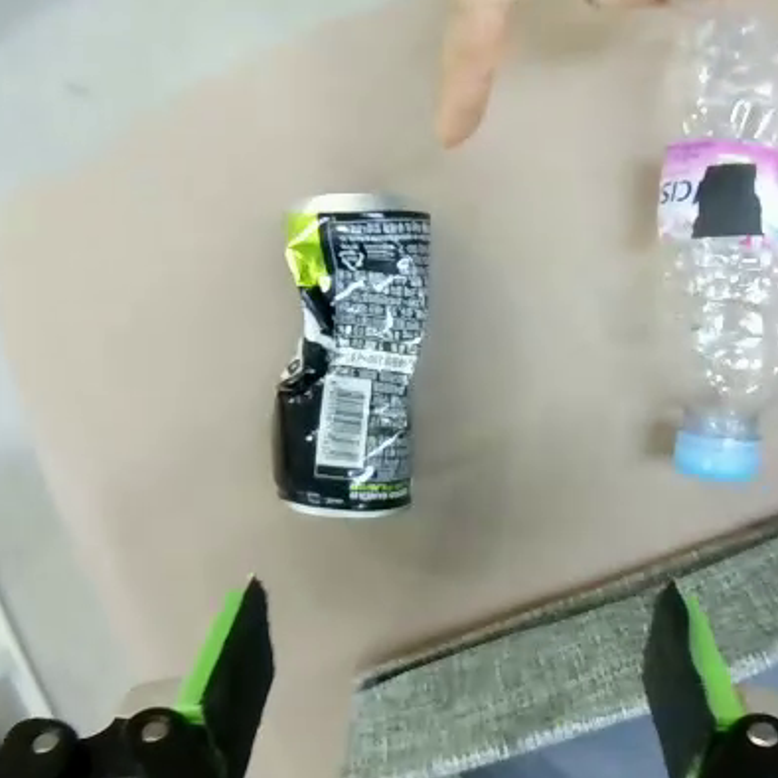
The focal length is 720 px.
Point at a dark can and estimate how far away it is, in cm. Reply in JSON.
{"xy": [350, 354], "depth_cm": 23.8}
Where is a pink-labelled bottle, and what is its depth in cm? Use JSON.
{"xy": [735, 245], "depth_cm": 21.4}
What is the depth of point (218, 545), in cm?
30.1
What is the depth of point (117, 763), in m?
0.096
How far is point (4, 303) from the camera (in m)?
0.292
